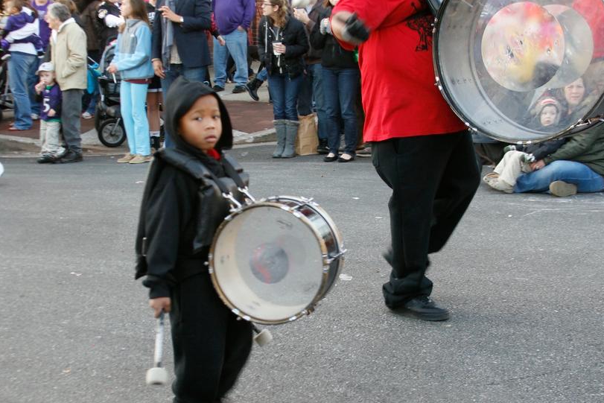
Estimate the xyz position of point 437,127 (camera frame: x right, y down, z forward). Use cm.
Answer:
(71, -39, 460)

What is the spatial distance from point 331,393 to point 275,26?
23.6ft

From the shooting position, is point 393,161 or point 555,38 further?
point 393,161

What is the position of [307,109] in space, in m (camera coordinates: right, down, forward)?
(0.06, -1.15, 10.88)

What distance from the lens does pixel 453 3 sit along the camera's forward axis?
427cm

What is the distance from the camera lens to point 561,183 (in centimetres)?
828

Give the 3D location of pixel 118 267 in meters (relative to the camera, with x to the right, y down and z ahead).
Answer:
(-1.29, 0.46, 6.13)

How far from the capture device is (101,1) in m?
13.2

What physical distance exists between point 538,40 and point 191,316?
6.60ft

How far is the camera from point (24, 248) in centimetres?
668

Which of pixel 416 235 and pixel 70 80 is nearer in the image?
pixel 416 235

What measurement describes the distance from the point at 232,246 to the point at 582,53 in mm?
1752

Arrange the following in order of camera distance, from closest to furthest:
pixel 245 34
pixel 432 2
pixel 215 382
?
pixel 215 382 < pixel 432 2 < pixel 245 34

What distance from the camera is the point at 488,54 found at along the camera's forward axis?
14.1ft

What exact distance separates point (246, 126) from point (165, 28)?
2.59 m

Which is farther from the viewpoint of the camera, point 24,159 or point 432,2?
point 24,159

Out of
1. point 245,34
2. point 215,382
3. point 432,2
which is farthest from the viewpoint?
point 245,34

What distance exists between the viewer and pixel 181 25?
10456mm

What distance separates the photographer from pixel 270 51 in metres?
10.6

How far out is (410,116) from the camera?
460 centimetres

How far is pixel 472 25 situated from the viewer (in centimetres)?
430

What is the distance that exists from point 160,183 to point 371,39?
1.77 m

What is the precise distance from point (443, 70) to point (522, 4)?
0.52m
